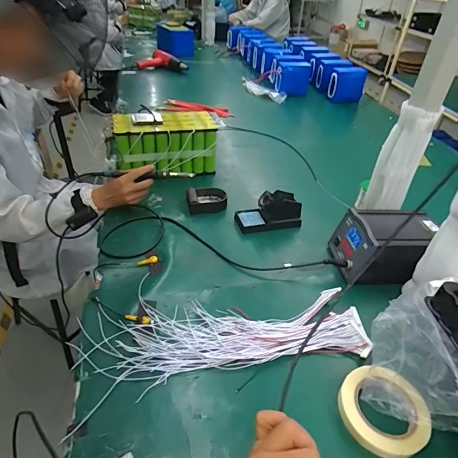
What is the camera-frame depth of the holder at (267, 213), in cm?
83.0
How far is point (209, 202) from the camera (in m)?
0.874
